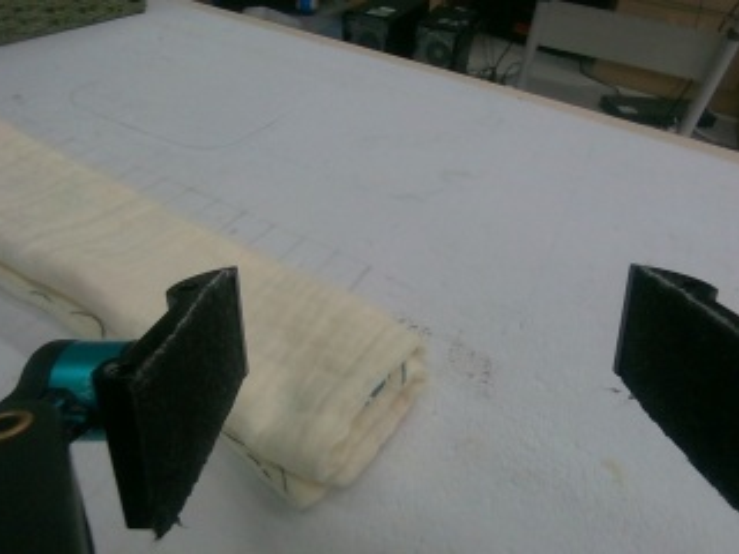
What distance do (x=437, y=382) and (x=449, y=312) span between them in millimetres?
40

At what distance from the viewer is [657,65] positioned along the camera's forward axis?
163.4 cm

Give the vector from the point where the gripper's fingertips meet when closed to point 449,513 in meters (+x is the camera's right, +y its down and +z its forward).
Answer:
(0.015, 0.071, 0.051)

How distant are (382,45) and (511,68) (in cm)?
101.1

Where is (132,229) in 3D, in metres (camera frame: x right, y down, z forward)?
(-0.105, -0.021, 0.224)

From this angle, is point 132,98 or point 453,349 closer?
point 453,349

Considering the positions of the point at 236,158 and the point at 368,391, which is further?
the point at 236,158

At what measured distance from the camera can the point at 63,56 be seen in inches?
16.33

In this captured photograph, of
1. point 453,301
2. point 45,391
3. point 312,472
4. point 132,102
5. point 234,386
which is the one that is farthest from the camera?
point 132,102

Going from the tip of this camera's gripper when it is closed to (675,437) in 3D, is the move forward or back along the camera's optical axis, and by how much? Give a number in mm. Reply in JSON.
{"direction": "back", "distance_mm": 27}

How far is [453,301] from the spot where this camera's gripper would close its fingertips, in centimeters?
12.7

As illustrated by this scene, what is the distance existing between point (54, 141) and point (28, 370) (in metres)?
0.29

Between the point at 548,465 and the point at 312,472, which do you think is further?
the point at 548,465

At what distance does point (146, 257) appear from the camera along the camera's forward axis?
210mm

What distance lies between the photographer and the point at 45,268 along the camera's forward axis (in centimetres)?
19.5

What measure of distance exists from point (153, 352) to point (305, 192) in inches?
9.01

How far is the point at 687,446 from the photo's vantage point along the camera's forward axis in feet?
0.27

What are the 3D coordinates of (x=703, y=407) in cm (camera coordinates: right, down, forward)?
(5.3, 2.1, 7.8)

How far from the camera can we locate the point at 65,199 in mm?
238

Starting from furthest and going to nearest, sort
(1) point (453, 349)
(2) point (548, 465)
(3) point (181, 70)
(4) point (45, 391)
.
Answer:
(3) point (181, 70), (1) point (453, 349), (2) point (548, 465), (4) point (45, 391)

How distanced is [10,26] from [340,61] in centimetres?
27.4

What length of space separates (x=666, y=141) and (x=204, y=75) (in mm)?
372

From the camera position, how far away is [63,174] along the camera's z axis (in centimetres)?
25.7

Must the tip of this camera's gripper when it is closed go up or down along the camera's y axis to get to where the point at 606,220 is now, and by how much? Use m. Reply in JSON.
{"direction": "up", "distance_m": 0.040}

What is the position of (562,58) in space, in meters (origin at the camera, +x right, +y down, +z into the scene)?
(1.015, -1.148, 2.606)

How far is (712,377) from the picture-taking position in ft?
0.25

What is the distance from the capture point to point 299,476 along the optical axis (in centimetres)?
15.3
